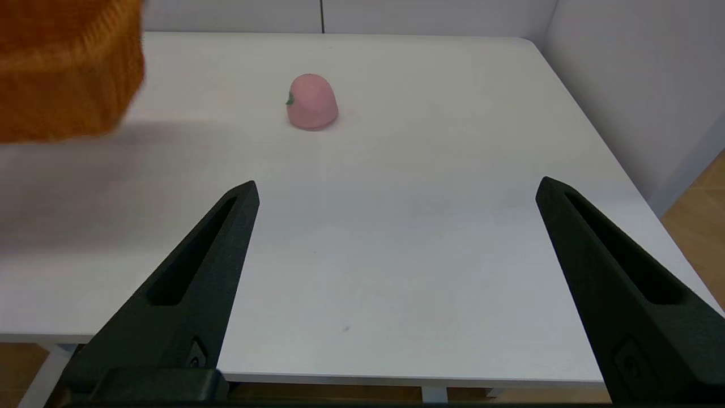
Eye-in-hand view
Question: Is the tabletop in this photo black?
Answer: No, the tabletop is white.

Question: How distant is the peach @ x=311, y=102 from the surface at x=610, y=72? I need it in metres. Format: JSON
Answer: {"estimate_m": 0.402}

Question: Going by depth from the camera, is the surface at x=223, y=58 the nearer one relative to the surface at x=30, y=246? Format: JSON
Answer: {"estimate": false}

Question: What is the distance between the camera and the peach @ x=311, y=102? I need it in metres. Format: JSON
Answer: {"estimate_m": 0.437}

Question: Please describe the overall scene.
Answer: The photo looks down on a white table between the two dark jaws of a gripper. A small pink object resembling a fruit rests towards the back of the table, and part of an orange-brown woven container appears at the upper left. Pale panels stand behind and to the right of the table, and a wood-toned floor is partly visible.

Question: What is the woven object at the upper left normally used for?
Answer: A woven container of this kind is normally used for holding or storing items.

